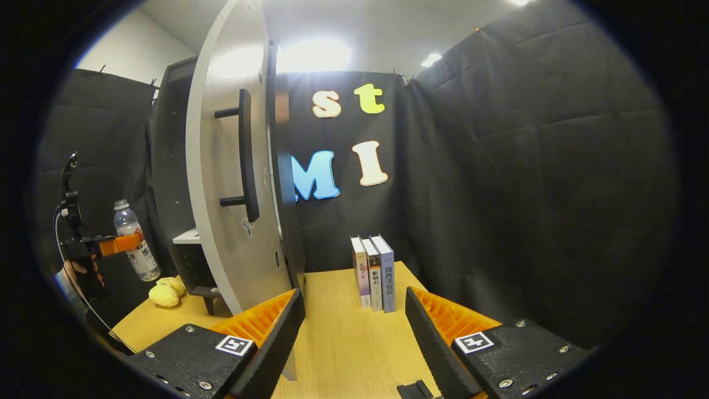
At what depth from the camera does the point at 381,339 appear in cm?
17.1

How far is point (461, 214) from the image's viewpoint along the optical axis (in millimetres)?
311

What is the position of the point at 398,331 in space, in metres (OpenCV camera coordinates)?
(0.045, 0.155, 0.179)

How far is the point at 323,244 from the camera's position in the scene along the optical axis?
16.01 inches

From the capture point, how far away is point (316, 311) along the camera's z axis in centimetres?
22.4

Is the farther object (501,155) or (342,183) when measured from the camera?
(342,183)

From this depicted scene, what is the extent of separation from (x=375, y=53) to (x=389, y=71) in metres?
0.574

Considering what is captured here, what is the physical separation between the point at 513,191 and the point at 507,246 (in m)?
0.084

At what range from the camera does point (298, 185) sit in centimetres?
40.3

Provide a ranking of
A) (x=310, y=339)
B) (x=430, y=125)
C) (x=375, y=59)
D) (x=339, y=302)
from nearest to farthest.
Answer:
1. (x=310, y=339)
2. (x=339, y=302)
3. (x=430, y=125)
4. (x=375, y=59)

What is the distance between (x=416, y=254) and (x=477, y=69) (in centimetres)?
39.0

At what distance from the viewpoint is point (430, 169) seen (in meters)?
0.372

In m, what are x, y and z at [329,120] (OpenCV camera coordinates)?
(-0.051, -0.184, 0.416)

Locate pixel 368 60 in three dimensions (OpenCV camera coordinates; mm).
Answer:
(73, -796, 872)

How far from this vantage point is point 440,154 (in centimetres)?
34.7

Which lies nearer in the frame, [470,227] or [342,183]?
[470,227]

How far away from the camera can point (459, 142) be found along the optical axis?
295 mm

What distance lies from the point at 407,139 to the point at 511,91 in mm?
257

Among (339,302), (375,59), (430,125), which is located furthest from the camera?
(375,59)

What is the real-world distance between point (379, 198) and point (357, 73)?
0.339 metres

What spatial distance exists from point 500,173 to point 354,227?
0.920ft

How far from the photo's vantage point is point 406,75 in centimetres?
43.6

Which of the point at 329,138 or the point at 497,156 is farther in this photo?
the point at 329,138
